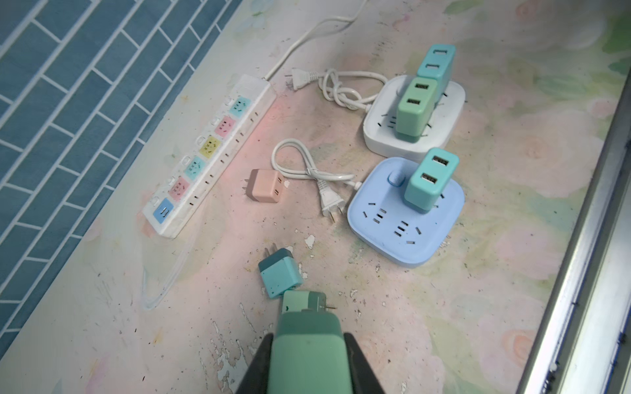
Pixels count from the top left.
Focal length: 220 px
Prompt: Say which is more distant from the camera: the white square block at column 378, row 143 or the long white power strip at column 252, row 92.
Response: long white power strip

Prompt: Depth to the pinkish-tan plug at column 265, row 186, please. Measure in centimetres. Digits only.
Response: 30.8

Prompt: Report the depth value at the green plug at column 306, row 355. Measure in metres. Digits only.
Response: 0.069

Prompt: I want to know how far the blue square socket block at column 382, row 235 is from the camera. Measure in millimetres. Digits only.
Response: 229

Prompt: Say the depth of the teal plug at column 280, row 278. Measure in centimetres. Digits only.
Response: 25.6

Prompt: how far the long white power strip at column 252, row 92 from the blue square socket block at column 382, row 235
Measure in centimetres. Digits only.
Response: 30.9

